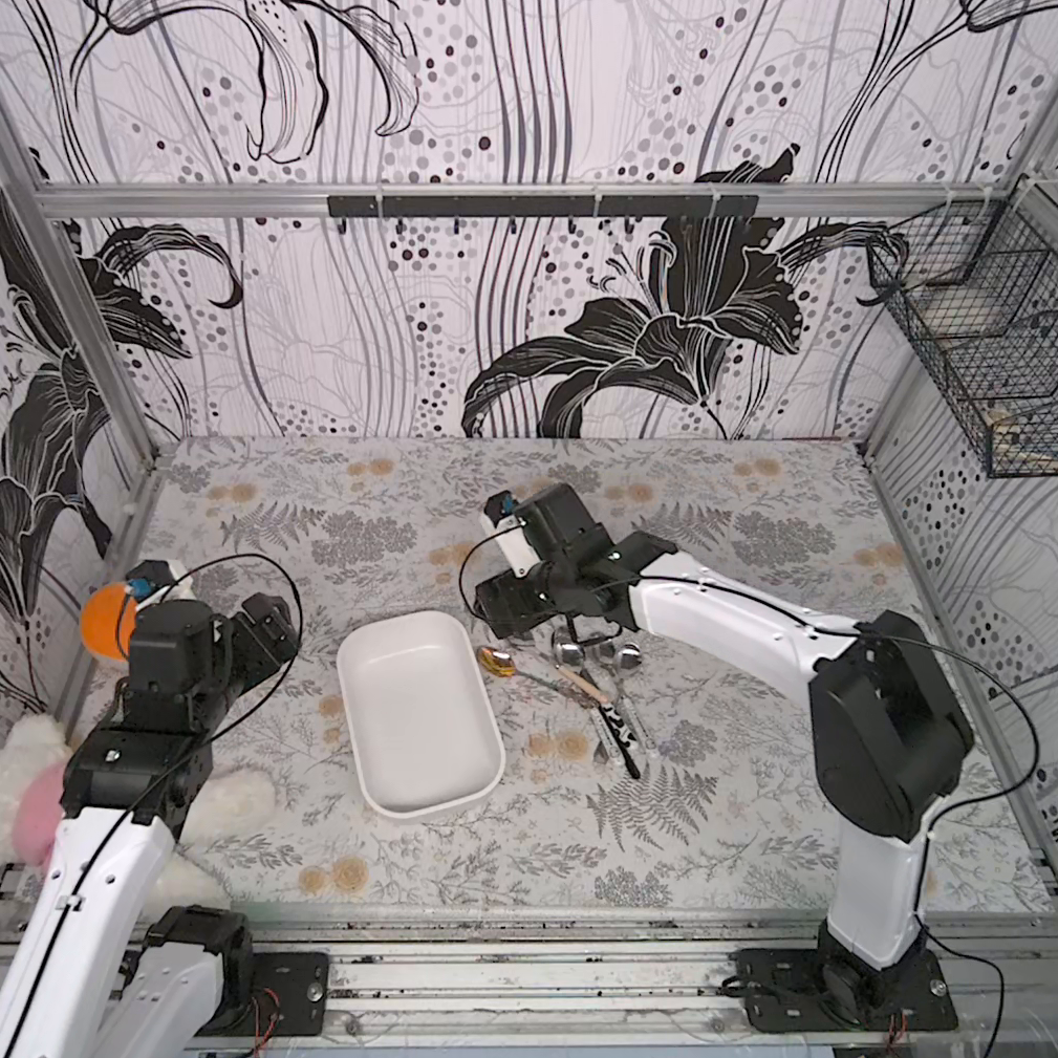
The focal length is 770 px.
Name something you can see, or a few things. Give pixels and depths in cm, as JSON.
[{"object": "white rectangular storage box", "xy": [423, 715], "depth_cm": 94.0}, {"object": "black bar on rail", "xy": [340, 207], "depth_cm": 92.5}, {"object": "black wire basket", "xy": [1029, 330], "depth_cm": 91.1}, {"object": "white pink plush toy", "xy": [19, 796], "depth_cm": 77.8}]
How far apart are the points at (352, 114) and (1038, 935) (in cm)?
116.0
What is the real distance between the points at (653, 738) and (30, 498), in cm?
82.8
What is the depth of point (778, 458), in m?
1.22
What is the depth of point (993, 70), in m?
0.85
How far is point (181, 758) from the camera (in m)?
0.53
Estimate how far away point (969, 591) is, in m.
1.05
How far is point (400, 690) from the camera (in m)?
0.96
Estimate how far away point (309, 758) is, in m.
0.91
